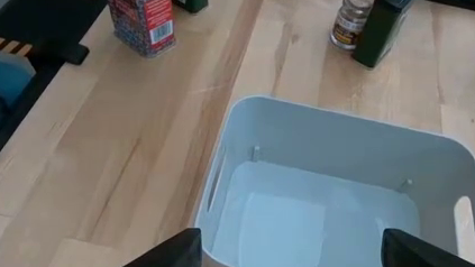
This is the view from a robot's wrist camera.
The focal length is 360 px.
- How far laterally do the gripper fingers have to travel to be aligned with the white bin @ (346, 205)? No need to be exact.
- right 7cm
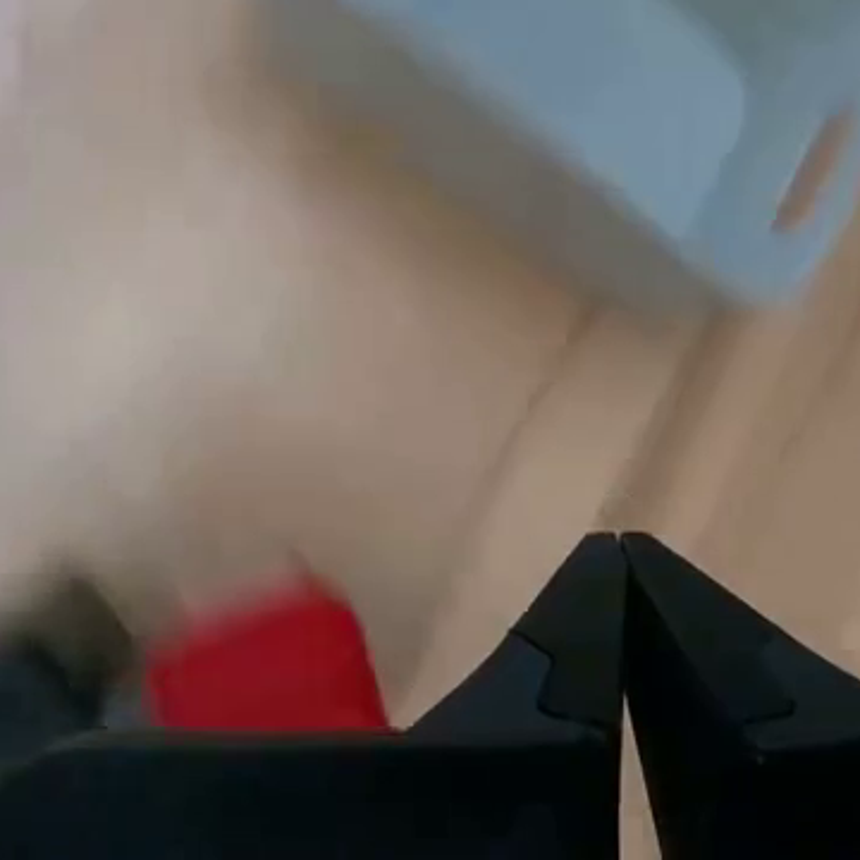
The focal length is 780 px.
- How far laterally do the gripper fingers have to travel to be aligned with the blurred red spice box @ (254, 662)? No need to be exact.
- left 7cm
